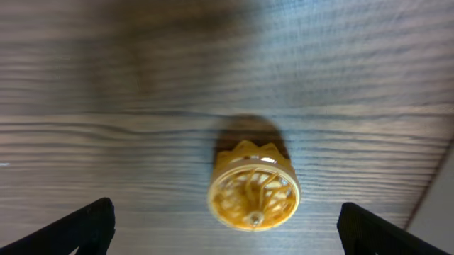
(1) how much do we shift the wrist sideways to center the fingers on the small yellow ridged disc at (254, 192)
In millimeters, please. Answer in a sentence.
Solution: Relative to the jaws, the side-to-side position of the small yellow ridged disc at (254, 192) is 15 millimeters to the right.
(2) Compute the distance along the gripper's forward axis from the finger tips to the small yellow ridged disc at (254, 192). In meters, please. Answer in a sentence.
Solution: Along where the gripper points, the separation between its tips and the small yellow ridged disc at (254, 192) is 0.025 meters.
